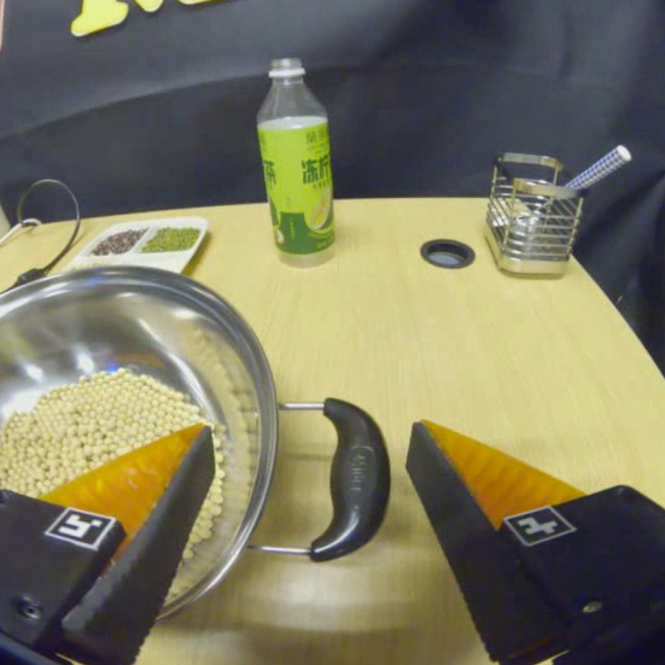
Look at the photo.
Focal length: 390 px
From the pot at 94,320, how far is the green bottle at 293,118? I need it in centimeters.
About 24.0 cm
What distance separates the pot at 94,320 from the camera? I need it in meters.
About 0.255 m
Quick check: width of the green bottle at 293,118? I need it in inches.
About 2.3 in
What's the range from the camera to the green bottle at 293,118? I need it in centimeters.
About 29.9 cm
